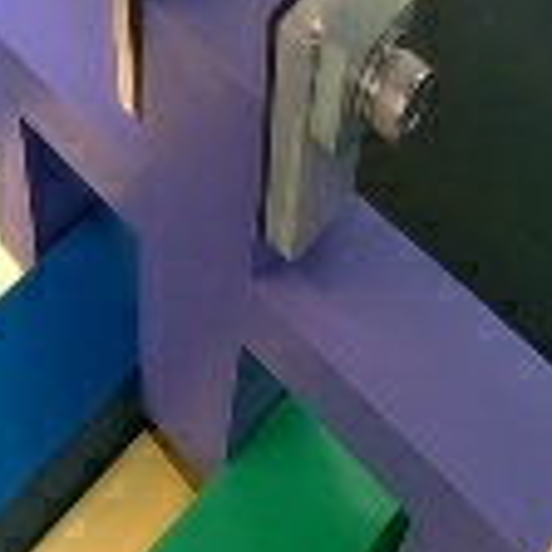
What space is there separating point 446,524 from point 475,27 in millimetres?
184

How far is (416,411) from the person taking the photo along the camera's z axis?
137 mm

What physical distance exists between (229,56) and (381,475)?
0.07 metres

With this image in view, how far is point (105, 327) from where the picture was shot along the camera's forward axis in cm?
19.9

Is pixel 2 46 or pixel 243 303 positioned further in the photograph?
pixel 2 46

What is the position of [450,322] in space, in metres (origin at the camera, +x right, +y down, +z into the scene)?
(0.032, 0.007, 0.148)

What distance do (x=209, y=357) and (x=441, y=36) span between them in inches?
6.58

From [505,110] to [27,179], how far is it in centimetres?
17.5

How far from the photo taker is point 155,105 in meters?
0.14

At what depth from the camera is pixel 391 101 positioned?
113 millimetres

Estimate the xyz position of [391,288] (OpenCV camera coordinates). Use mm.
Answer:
(22, 2, 151)

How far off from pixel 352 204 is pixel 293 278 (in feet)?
0.07

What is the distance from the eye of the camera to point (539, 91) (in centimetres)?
28.0

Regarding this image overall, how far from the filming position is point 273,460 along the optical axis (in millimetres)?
182

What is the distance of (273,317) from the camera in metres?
0.15

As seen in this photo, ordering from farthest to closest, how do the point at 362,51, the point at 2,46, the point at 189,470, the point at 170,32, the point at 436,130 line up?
the point at 436,130
the point at 189,470
the point at 2,46
the point at 170,32
the point at 362,51

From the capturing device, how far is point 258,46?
128 millimetres

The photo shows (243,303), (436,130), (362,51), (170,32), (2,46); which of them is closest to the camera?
(362,51)

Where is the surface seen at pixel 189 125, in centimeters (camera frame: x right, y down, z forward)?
(-1.6, -2.0, 13.9)

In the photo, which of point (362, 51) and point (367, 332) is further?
point (367, 332)

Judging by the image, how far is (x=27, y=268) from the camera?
227 mm

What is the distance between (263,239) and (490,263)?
0.18 meters

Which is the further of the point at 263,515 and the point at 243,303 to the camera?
the point at 263,515
